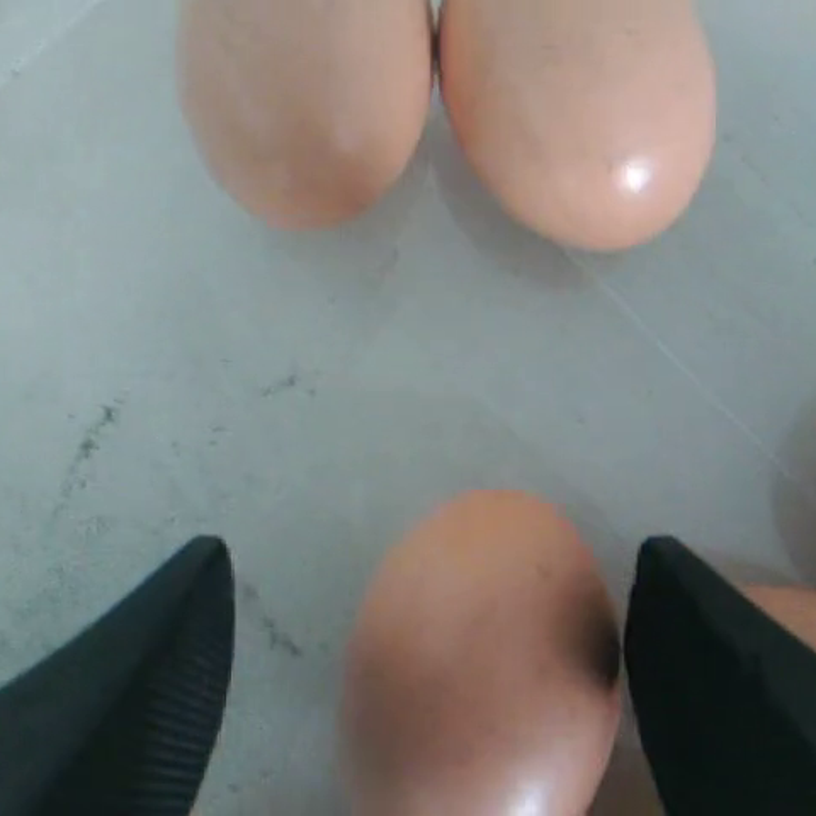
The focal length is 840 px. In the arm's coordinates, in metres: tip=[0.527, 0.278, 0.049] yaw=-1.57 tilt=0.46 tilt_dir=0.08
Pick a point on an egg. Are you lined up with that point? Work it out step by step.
Egg: pixel (487, 648)
Where the gripper would land: (437, 593)
Error right in the image ≈ 0.007 m
Error up in the image ≈ -0.004 m
Image right, in the arm's axes = (cos(yaw), sin(yaw)) = (cos(-1.57), sin(-1.57)) = (0.001, -1.000)
Image up, in the arm's axes = (-sin(yaw), cos(yaw)) = (1.000, 0.001)
Move = error right × image right + error up × image up = 0.007 × (0.001, -1.000) + (-0.004) × (1.000, 0.001) = (-0.004, -0.007) m
Target = tip + move = (0.527, 0.278) + (-0.004, -0.007) = (0.523, 0.271) m
Length of the move = √((-0.004)² + (-0.007)²) = 0.008 m
Lined up (within 0.02 m)? 0.008 < 0.02, so yes
